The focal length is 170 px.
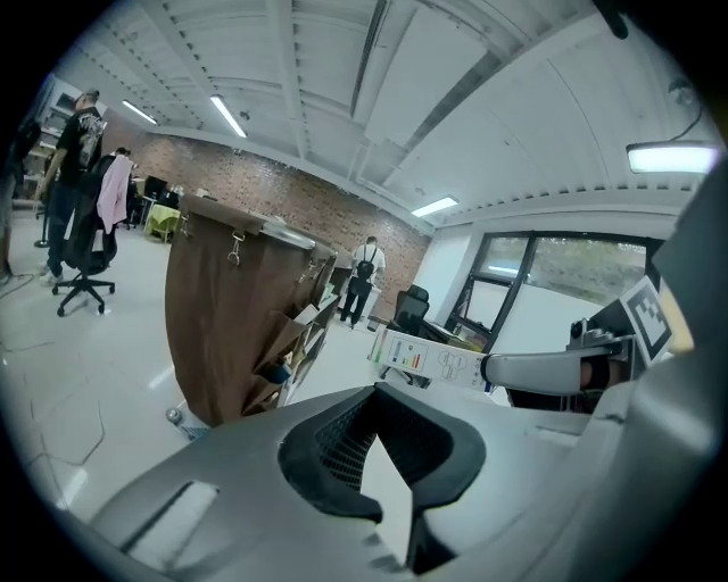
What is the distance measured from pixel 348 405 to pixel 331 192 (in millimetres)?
3925

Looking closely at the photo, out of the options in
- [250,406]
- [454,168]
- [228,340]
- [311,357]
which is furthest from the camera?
[454,168]

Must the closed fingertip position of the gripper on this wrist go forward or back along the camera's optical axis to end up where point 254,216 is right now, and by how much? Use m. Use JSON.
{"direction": "forward", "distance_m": 0.146}

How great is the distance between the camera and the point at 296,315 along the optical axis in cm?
43.5

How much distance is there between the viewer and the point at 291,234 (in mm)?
295

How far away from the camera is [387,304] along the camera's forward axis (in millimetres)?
3810

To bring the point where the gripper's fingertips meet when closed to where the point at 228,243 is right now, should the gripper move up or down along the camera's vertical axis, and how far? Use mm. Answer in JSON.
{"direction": "up", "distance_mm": 146}

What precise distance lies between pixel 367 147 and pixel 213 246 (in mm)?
2615

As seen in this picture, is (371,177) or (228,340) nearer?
(228,340)

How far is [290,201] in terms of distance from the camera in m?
3.160

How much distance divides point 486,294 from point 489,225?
1257 mm

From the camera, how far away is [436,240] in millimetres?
3726

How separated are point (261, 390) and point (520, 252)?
3.226 m

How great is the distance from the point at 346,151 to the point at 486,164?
2.301 meters

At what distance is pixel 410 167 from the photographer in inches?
92.09

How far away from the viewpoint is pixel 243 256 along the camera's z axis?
0.274 metres

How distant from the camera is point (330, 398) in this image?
8.7 cm

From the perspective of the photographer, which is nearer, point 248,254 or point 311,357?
point 248,254

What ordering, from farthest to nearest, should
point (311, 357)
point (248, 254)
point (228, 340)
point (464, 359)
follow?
1. point (311, 357)
2. point (228, 340)
3. point (248, 254)
4. point (464, 359)

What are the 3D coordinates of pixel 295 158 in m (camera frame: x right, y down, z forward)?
(-1.535, -2.893, 2.981)

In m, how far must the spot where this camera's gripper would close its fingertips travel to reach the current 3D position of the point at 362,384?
1.677

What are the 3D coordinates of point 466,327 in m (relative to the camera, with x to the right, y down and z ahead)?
(1.641, 0.581, 2.542)

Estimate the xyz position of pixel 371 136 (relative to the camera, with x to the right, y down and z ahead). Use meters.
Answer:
(0.059, -1.875, 1.641)

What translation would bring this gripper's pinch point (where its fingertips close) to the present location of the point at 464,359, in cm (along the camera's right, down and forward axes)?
(7.2, 0.1, 1.3)

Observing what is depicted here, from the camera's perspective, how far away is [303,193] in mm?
3178

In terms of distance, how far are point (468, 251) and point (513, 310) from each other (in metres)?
1.323

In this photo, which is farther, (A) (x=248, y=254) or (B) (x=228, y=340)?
(B) (x=228, y=340)
